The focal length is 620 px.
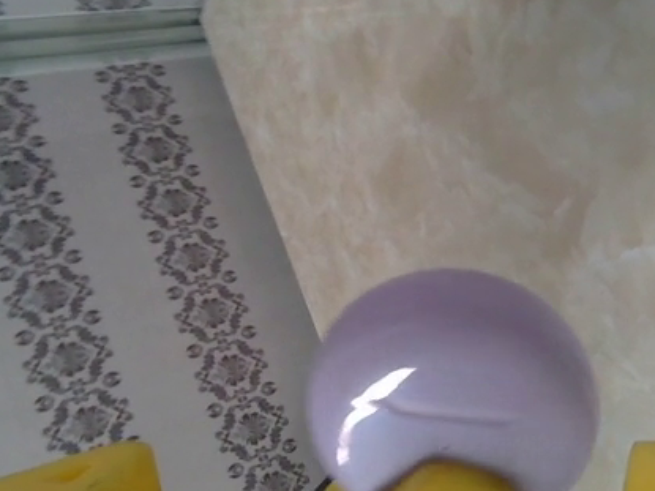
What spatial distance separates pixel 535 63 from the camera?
273 mm

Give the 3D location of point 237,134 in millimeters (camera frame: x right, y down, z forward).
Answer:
(-98, -122, 700)

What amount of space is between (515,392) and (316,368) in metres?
0.034

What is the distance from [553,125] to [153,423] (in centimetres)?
46.1

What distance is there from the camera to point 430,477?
0.098 meters

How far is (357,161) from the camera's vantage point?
43.8 cm

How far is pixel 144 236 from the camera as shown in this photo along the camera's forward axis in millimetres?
632

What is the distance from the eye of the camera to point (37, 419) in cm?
55.5

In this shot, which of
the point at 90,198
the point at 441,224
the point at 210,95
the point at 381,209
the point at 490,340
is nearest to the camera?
the point at 490,340

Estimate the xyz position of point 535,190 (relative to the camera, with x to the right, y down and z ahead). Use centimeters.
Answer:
(10.1, -2.7, 29.3)

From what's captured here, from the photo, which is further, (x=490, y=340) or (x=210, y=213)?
(x=210, y=213)

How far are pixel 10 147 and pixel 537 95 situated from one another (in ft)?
1.697

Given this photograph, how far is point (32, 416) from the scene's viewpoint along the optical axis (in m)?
0.554

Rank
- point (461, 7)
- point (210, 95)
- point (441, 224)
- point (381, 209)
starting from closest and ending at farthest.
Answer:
point (461, 7) → point (441, 224) → point (381, 209) → point (210, 95)

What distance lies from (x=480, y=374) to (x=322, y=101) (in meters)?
0.390

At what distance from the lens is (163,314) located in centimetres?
61.7

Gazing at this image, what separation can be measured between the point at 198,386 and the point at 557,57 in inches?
18.36

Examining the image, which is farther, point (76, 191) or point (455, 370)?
point (76, 191)

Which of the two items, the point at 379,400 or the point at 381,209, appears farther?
the point at 381,209

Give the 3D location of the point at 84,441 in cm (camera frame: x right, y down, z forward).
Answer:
(-21.0, 17.0, 56.2)

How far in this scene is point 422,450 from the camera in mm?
99

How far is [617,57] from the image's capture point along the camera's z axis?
0.235 metres
